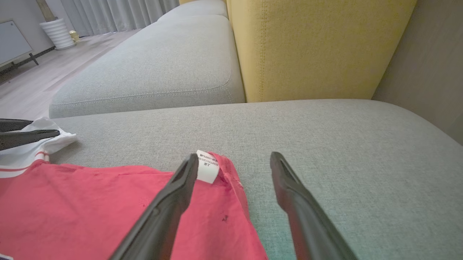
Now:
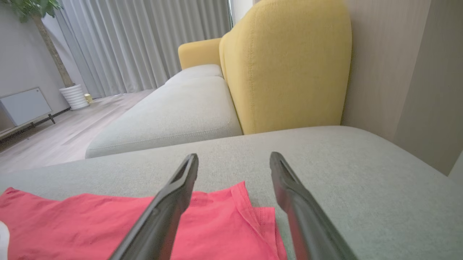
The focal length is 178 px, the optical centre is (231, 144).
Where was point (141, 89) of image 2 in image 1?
[133, 27]
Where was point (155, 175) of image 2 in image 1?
[107, 164]
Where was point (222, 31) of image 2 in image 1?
out of view
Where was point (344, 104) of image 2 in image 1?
[386, 69]
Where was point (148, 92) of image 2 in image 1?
[141, 31]
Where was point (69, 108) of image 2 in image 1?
[54, 47]
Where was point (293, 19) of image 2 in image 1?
out of view
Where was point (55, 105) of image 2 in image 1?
[36, 43]
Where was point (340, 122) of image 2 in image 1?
[374, 94]
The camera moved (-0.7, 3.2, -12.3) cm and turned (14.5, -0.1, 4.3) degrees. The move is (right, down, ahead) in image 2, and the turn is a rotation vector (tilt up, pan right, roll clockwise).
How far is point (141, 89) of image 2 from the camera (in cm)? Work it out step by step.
Match in image 1: (133, 27)
Lens distortion: small
Without the rotation = (133, 27) rotated by (-14.5, 0.1, -4.3) degrees = (138, 90)
Shift in x = 138 - 141 = -3 px, too small to triangulate
Depth: about 354.9 cm
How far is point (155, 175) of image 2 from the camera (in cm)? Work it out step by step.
Match in image 1: (107, 164)
Lens distortion: small
Without the rotation = (107, 164) rotated by (-14.5, 0.1, -4.3) degrees = (102, 222)
Shift in x = 102 - 155 = -53 px
Pixels from centre = 102 - 231 = -129 px
Depth = (focal length * move right - pixels from centre * move ahead) / shift = (178 * (-0.7) - (-129) * (-12.3)) / (-53) = (-124.6 - 1586.7) / (-53) = -1711.3 / (-53) = 32.3 cm
